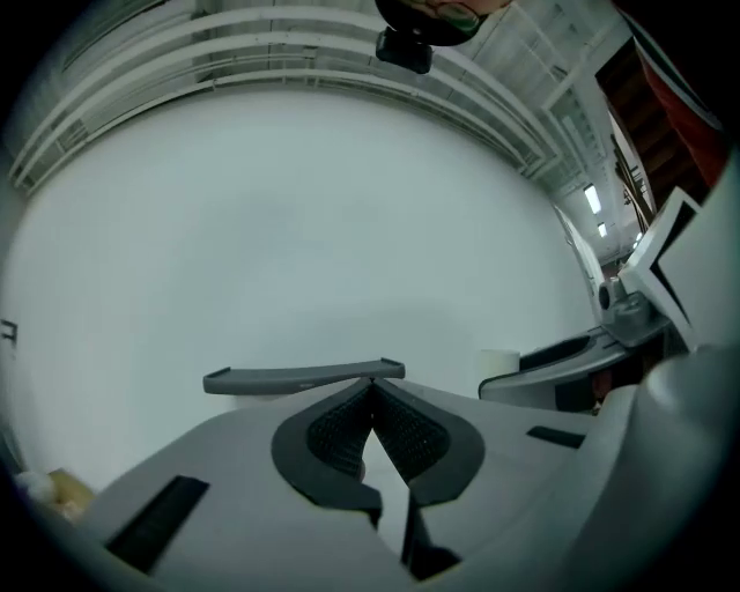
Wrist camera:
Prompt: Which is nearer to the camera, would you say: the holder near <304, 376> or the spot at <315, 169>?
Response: the holder near <304, 376>

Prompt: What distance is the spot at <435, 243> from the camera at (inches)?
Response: 18.0 in

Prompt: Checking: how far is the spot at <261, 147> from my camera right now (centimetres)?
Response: 40.3 cm

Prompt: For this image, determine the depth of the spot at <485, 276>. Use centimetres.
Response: 48.5 cm

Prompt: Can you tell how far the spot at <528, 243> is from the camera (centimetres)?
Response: 71.6 cm

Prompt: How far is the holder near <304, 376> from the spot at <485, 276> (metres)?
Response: 0.544 m

